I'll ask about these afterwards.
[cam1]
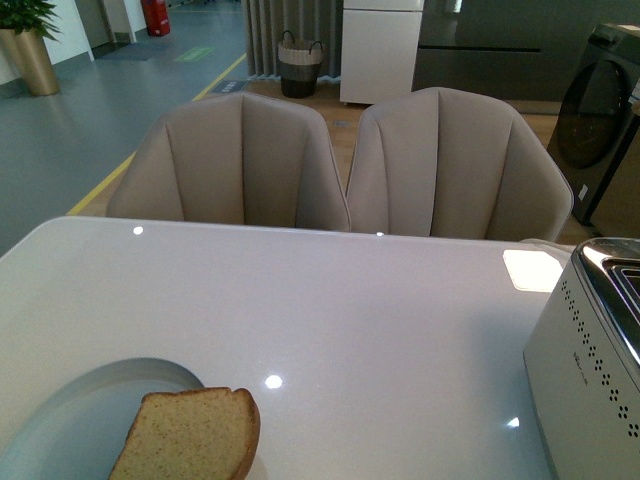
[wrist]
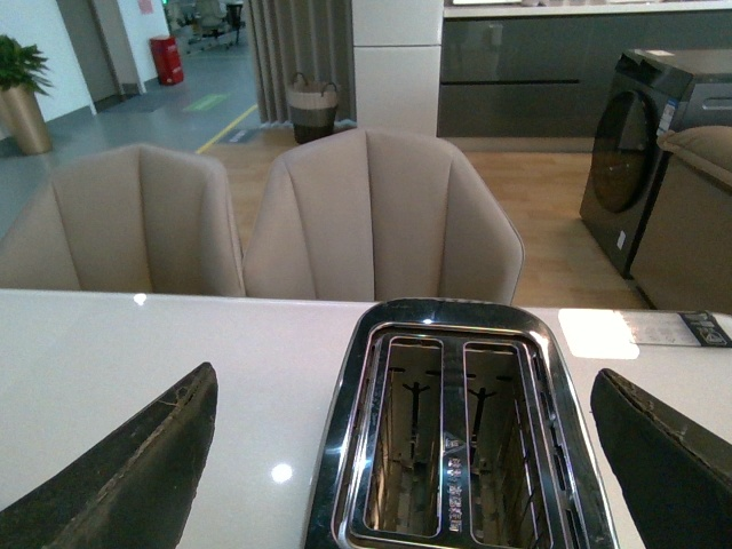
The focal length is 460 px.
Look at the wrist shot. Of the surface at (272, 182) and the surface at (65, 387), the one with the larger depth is the surface at (272, 182).
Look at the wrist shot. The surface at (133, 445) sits 7.2cm from the camera.
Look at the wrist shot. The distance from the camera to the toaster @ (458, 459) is 25.2cm.
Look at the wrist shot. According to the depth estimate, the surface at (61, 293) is 76.3cm from the camera.
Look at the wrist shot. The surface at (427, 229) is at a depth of 88.0cm.
